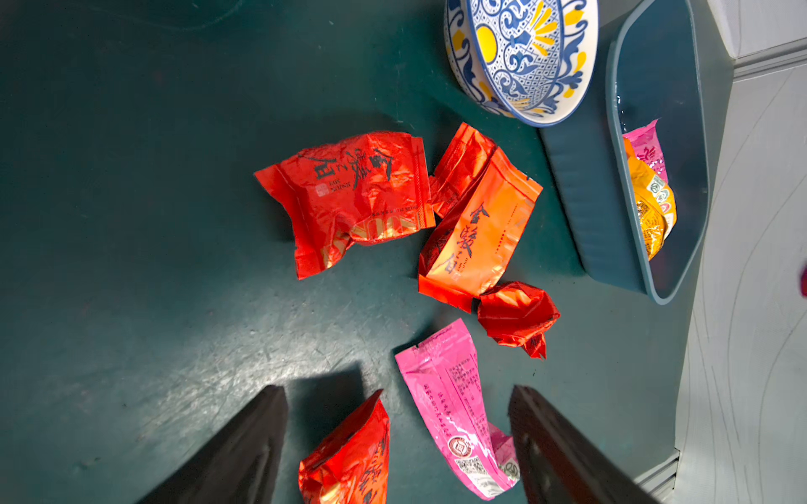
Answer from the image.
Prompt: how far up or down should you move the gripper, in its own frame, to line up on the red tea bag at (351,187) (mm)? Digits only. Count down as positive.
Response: -49

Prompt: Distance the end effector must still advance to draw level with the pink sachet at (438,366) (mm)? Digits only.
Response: 75

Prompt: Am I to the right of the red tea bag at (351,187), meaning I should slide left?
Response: yes

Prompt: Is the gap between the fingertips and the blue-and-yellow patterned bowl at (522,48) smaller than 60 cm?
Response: yes

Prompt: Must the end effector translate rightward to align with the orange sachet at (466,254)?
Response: yes

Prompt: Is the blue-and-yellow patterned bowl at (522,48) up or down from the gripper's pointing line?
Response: up

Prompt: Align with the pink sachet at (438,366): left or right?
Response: right

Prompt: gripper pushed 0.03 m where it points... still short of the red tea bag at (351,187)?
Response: yes

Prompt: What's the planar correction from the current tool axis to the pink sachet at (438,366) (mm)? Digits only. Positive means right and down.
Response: (26, 67)

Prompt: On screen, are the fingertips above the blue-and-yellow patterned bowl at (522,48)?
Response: no

